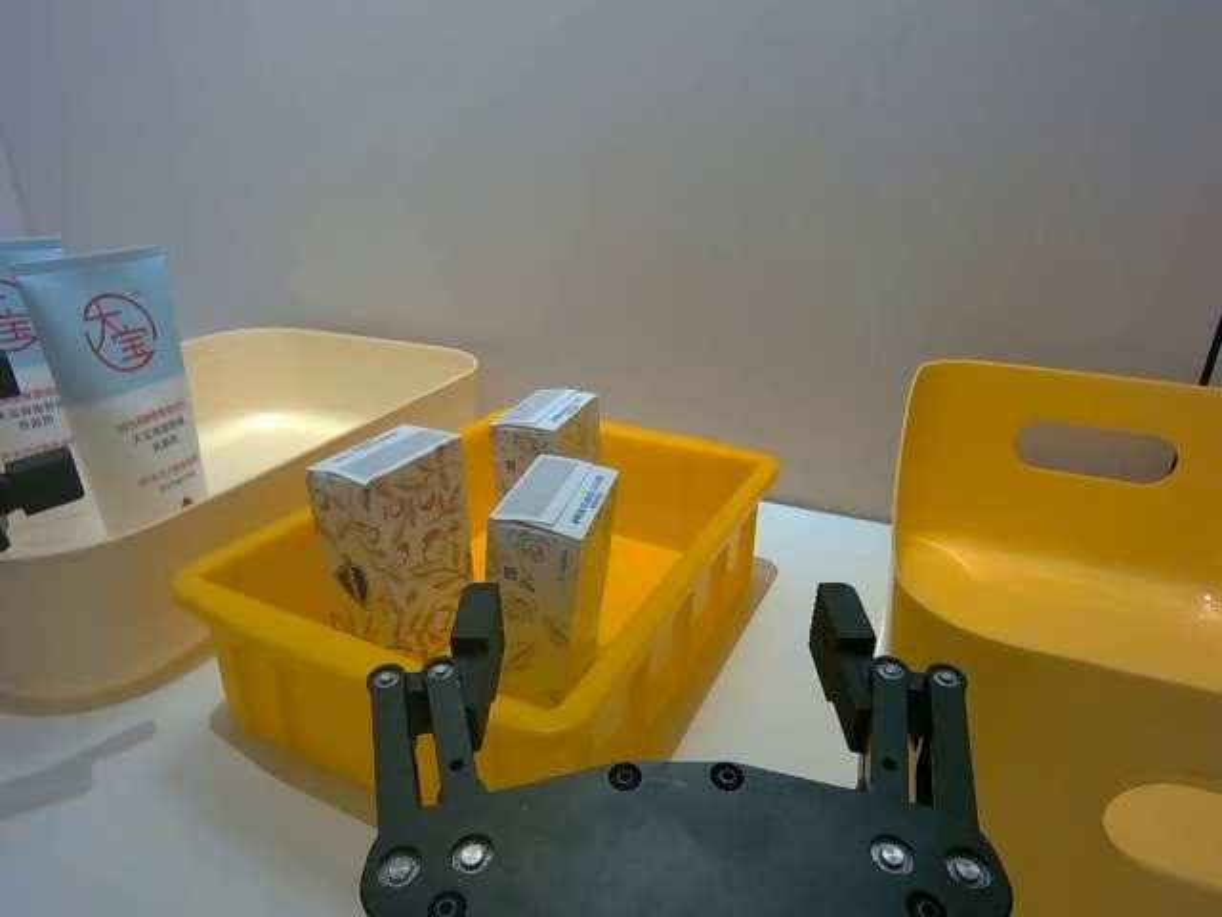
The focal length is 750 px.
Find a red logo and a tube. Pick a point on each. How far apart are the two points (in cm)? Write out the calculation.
Red logo: at (121, 339), depth ≈ 35.7 cm
Tube: at (100, 306), depth ≈ 34.6 cm
Offset in the image plane ≈ 1.4 cm
Depth offset = 35.7 - 34.6 = 1.1 cm
Total distance = √(offset in the image plane² + depth offset²) = √(1.4² + 1.1²) = 1.8 cm
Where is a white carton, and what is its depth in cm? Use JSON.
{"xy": [548, 530], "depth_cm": 26.0}
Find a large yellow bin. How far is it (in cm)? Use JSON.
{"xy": [1072, 587], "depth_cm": 43.1}
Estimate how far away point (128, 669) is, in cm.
32.3
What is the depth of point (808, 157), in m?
0.438
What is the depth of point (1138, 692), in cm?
16.9
